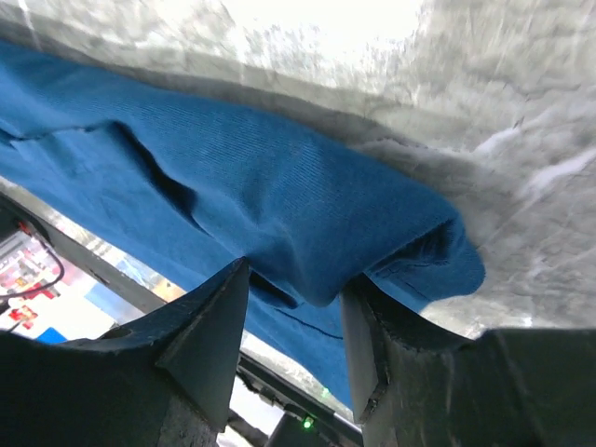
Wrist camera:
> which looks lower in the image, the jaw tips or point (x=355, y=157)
The jaw tips.
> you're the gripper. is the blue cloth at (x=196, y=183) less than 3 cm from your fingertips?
No.
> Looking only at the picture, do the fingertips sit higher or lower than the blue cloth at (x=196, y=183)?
Lower.
